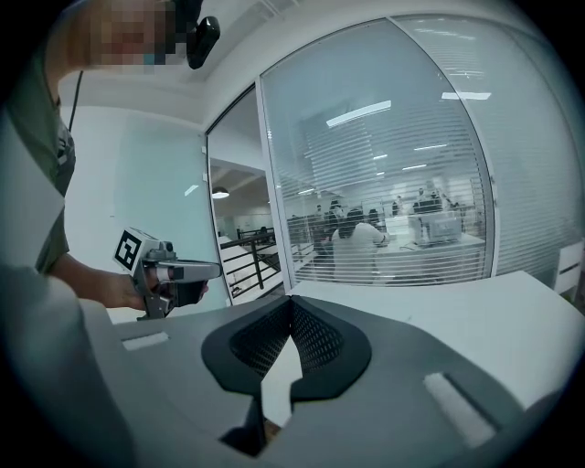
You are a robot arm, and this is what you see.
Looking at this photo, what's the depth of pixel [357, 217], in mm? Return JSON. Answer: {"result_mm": 603}
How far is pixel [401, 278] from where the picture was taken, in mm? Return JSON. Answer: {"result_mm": 512}
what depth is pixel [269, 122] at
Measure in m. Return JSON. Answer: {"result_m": 0.776}
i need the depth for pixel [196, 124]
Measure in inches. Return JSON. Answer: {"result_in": 46.7}
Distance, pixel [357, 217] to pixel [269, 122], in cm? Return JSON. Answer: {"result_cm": 82.5}
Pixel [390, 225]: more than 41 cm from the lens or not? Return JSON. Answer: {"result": true}
